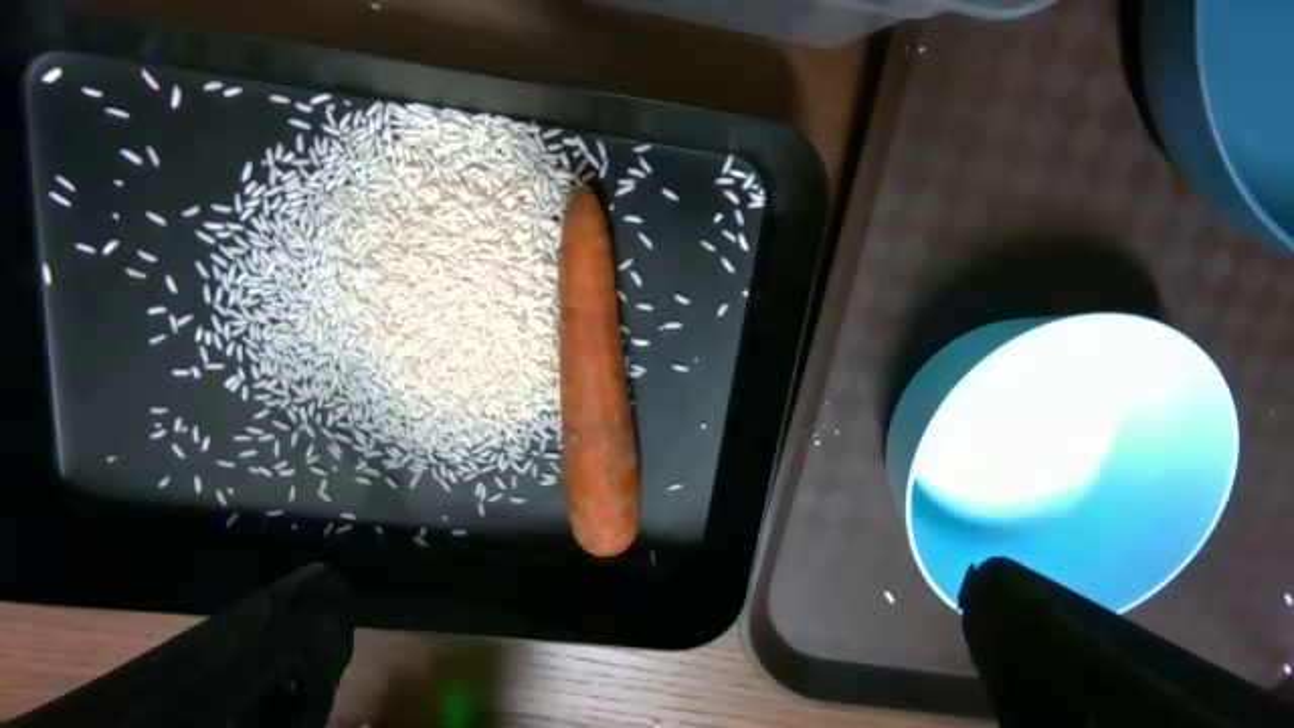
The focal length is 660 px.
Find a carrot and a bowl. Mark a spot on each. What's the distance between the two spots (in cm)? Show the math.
Carrot: at (597, 375), depth ≈ 22.6 cm
Bowl: at (1070, 466), depth ≈ 27.0 cm
Difference in the image plane ≈ 19.6 cm
Depth difference = 27.0 − 22.6 = 4.4 cm
Total distance = √(difference in the image plane² + depth difference²) = √(19.6² + 4.4²) = 20.1 cm
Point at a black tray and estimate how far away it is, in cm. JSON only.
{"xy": [779, 405], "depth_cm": 23.5}
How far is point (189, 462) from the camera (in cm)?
24.5
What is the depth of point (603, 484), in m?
0.23
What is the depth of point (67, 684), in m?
0.27
